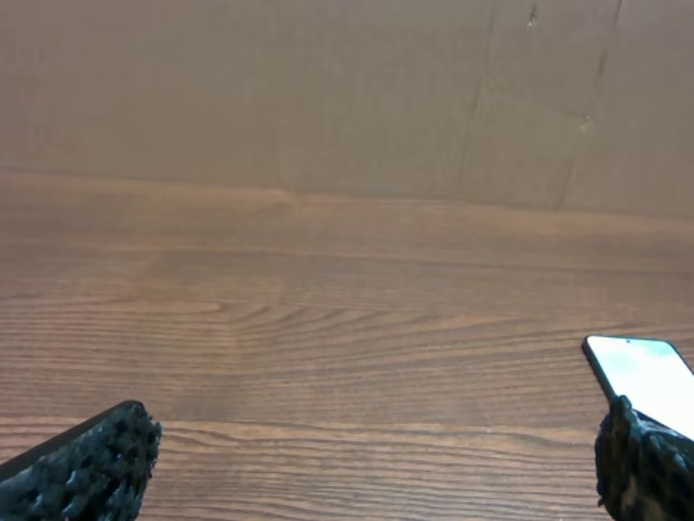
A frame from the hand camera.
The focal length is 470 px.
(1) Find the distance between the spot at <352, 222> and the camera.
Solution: 54.8 cm.
